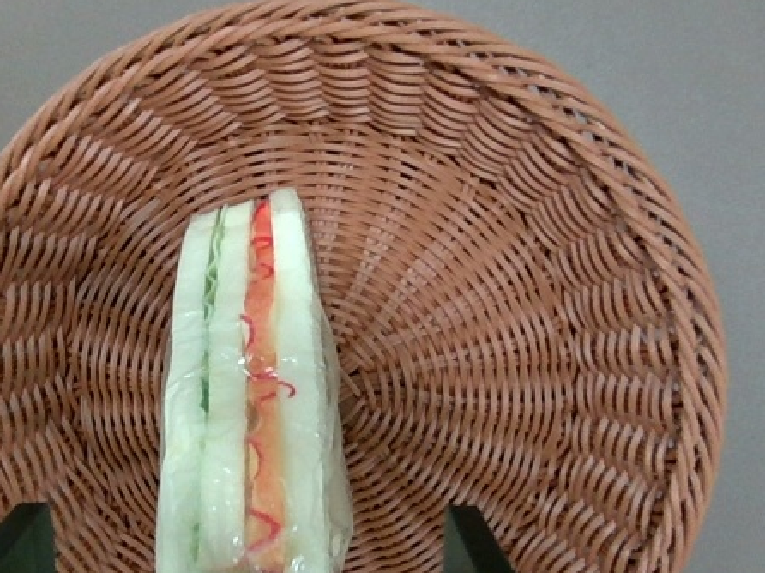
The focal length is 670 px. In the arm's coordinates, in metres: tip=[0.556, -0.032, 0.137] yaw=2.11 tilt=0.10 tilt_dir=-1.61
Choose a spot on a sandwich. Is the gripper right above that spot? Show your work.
Sandwich: pixel (249, 414)
Going straight down, the gripper lands at: (266, 479)
Error right in the picture ~ -0.007 m
Error up in the picture ~ 0.015 m
Picture right, in the arm's axes = (cos(yaw), sin(yaw)) = (cos(2.11), sin(2.11)) = (-0.513, 0.858)
Picture up, in the arm's axes = (-sin(yaw), cos(yaw)) = (-0.858, -0.513)
Move = error right * picture right + error up * picture up = -0.007 * (-0.513, 0.858) + 0.015 * (-0.858, -0.513) = (-0.009, -0.014) m
Target = tip + move = (0.556, -0.032) + (-0.009, -0.014) = (0.547, -0.046) m
Distance to move = sqrt((-0.009)**2 + (-0.014)**2) = 0.017 m
Lined up (within 0.02 m)? 0.017 < 0.02, so yes
